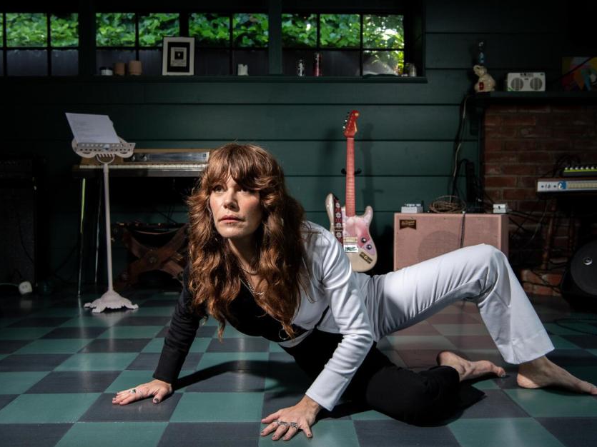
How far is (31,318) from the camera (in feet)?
9.24

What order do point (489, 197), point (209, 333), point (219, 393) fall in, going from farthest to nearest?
point (489, 197) → point (209, 333) → point (219, 393)

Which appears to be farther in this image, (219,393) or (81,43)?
(81,43)

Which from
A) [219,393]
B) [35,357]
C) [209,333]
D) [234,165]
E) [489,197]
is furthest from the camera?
[489,197]

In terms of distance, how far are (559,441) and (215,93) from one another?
3.35 m

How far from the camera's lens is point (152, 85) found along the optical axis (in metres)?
3.98

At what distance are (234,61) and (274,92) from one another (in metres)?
0.45

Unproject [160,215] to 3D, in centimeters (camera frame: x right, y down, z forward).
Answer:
(-103, -6, 402)

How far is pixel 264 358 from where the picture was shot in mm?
2040

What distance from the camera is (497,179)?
154 inches

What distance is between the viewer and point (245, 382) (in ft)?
5.78

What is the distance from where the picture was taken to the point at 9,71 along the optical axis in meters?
4.11

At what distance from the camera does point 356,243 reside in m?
3.69

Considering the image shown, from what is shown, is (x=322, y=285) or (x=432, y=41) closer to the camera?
(x=322, y=285)

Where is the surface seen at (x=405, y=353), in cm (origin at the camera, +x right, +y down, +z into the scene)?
(42, 51, 208)

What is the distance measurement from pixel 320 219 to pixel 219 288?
2.69 meters

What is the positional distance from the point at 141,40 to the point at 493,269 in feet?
11.6

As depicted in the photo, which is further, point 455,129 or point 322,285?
point 455,129

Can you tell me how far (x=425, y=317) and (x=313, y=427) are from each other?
0.48 meters

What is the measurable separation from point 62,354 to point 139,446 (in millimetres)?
990

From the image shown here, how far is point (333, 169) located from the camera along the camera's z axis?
4.03 meters

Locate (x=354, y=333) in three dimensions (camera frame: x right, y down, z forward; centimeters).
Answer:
(14, 27, 131)

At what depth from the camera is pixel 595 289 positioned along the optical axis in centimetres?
268
